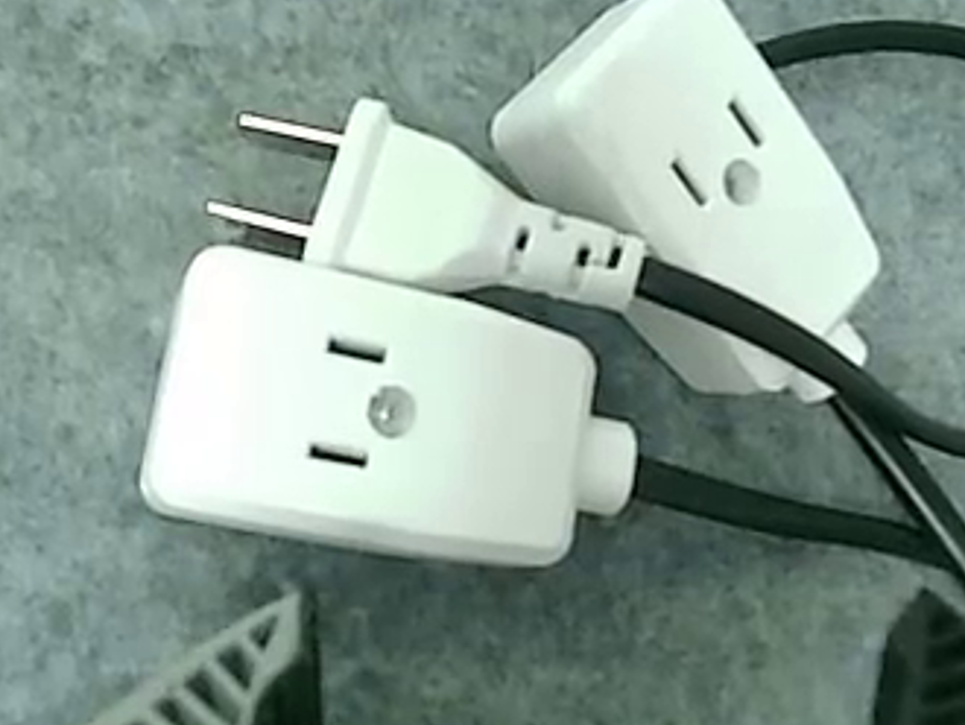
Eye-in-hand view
(1) The plug located at (337,407): how wide in centimeters? A rough figure will do. Number only.
Solution: 3
(2) Measure the plug located at (337,407) for me, longest side. (Unit: centimeters) A rough figure will do. Number only.
Solution: 6
